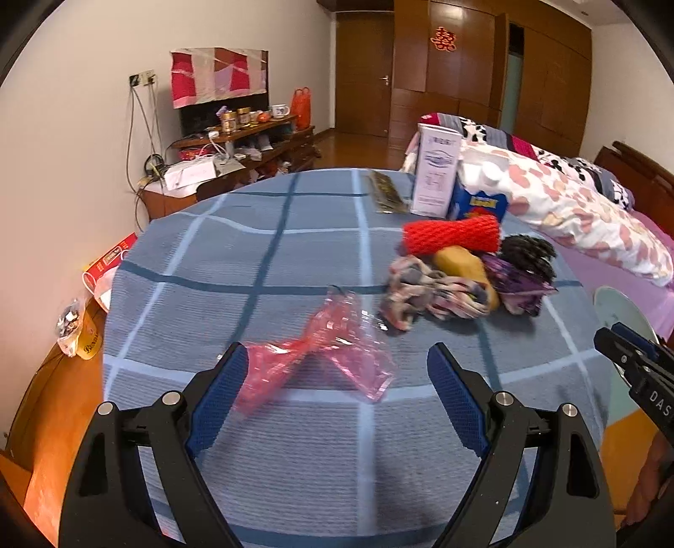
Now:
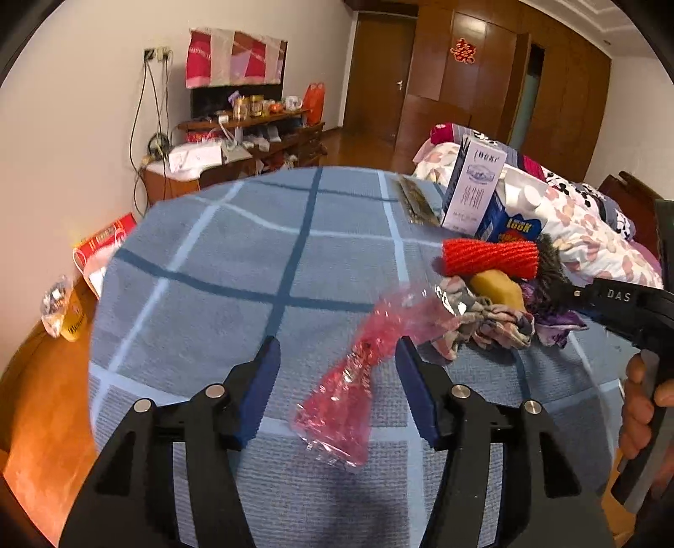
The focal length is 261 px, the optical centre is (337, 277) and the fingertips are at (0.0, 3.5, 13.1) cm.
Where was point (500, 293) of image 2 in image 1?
[458, 266]
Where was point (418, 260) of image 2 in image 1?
[383, 245]
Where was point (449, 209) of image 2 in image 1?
[415, 196]
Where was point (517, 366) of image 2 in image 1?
[480, 335]
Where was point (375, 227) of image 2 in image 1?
[344, 220]
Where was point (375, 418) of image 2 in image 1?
[329, 383]
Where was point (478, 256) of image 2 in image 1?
[436, 235]
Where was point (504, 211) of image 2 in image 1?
[464, 190]
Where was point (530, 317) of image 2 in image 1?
[485, 285]
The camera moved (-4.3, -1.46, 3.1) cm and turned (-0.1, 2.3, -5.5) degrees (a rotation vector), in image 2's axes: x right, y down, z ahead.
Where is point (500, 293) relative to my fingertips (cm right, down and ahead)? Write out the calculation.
In image 1: (458, 266)
Lens distortion: too large to triangulate
Depth by eye ≈ 21.0 cm
Right of the camera ≈ 15.3 cm
Down from the camera ≈ 1.5 cm
From the fingertips = (right, down, depth) − fingertips = (15.3, 1.5, 21.0) − (0.0, 3.5, 13.1) = (15.3, -2.0, 7.9) cm
Between the fingers? no
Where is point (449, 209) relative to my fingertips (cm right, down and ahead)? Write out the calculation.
In image 1: (415, 196)
Lens distortion: too large to triangulate
Depth by eye ≈ 31.6 cm
Right of the camera ≈ 14.9 cm
Down from the camera ≈ -9.0 cm
From the fingertips = (right, down, depth) − fingertips = (14.9, -9.0, 31.6) − (0.0, 3.5, 13.1) = (14.9, -12.5, 18.5) cm
Between the fingers? no
